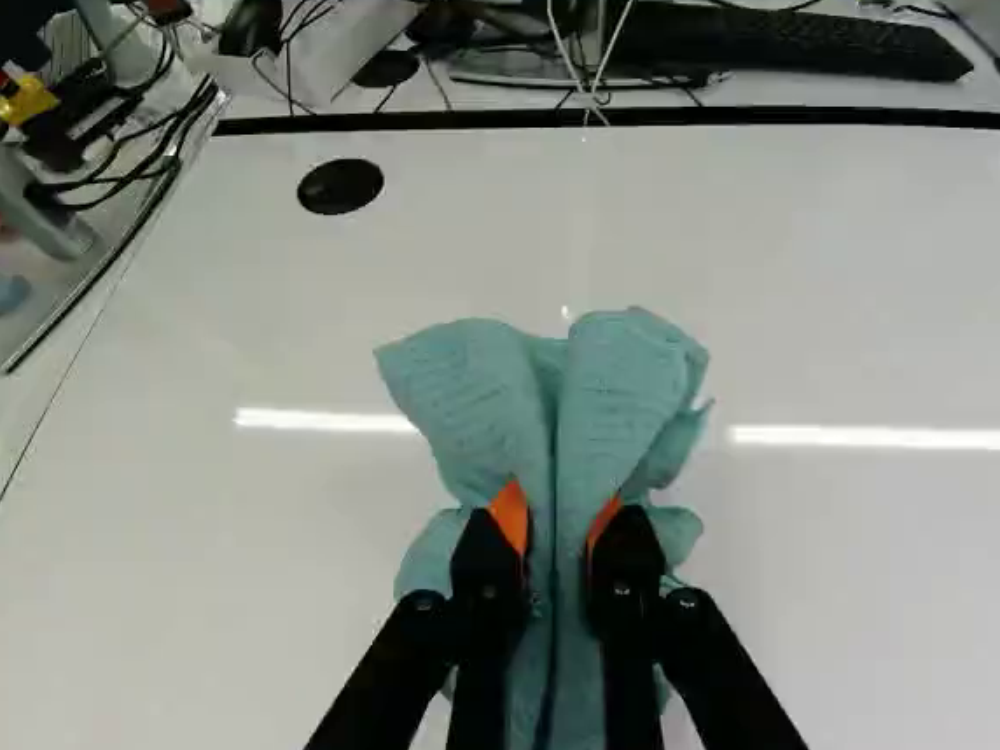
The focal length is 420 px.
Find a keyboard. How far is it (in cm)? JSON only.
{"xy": [673, 39], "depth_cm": 47.0}
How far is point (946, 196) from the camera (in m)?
0.41
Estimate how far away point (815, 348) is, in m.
0.33
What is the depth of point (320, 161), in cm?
45.0
